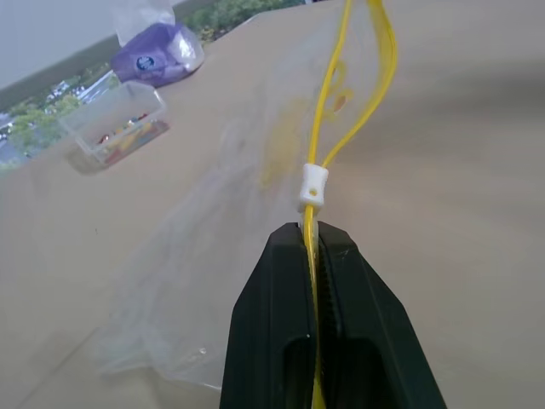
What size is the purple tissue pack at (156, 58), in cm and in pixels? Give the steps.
Actual span ≈ 13.4 cm
Edge pixels: (122, 82), (193, 34)
Apparent span = √((193 - 122)² + (82 - 34)²) = 86 px
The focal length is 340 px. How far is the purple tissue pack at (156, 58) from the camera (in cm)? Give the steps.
Depth = focal length × actual span / apparent span = 340 × 13.4 / 86 = 53.0 cm
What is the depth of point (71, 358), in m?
0.167
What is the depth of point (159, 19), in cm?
48.6
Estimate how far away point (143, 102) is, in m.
0.403
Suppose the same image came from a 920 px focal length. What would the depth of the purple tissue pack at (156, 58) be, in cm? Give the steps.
Depth = focal length × actual span / apparent span = 920 × 13.4 / 86 = 143.3 cm
